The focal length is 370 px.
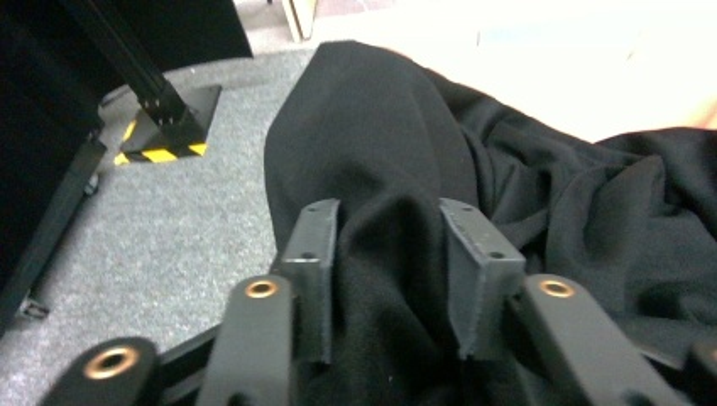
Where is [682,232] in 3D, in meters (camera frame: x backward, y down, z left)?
(-0.146, 0.012, -0.131)

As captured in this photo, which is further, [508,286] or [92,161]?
[92,161]

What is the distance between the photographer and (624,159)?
0.585 ft

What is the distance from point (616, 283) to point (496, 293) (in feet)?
0.141

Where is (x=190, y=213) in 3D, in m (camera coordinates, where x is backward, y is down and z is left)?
(-1.002, 0.028, 0.459)

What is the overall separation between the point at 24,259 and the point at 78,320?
0.677ft

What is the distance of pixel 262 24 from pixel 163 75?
1.867ft

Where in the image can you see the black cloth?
[440, 170]

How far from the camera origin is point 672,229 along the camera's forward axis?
14.6cm

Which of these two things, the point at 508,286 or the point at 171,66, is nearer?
the point at 508,286

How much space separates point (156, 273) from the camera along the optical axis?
90.6cm

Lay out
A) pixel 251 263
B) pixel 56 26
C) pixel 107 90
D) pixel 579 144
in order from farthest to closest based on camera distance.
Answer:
pixel 107 90 → pixel 56 26 → pixel 251 263 → pixel 579 144

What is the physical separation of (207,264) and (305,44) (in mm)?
954

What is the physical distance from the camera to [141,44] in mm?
1109

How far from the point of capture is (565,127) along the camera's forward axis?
222 millimetres

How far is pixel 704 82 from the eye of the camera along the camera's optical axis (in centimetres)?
19.4

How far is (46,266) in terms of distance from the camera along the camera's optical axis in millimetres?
964

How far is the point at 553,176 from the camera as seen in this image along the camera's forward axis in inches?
6.06
